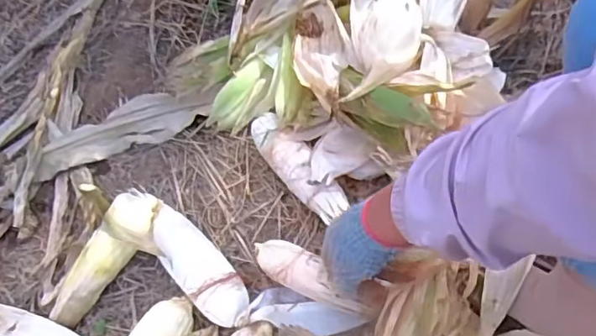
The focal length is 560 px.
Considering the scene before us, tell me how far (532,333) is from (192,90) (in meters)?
0.62

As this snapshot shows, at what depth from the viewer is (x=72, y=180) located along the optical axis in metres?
0.94

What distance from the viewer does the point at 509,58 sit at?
2.842 ft

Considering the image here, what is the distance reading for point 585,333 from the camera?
0.61 m

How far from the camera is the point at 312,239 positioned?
2.607 feet

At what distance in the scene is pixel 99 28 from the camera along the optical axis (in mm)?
1118

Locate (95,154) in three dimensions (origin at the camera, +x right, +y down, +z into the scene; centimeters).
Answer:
(-34.3, -2.3, 94.8)

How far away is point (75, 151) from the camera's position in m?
0.94

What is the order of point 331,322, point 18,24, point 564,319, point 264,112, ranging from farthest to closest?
1. point 18,24
2. point 264,112
3. point 331,322
4. point 564,319

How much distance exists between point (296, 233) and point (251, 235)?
0.07 metres

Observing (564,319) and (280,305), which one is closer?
(564,319)

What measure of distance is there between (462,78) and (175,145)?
0.47 m

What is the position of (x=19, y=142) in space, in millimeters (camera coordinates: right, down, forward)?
(-487, -45, 981)

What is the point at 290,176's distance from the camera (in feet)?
2.67

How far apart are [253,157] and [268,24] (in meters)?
0.22

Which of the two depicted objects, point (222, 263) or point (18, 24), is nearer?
point (222, 263)

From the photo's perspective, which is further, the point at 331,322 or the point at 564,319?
the point at 331,322

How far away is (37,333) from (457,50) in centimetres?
72.0

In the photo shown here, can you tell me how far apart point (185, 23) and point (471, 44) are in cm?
54.0

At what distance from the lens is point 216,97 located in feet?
2.99

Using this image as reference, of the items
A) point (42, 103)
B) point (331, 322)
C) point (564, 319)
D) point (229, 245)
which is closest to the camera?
point (564, 319)

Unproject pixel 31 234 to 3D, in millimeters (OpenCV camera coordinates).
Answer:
(-426, 107, 895)

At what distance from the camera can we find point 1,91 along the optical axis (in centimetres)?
108.2
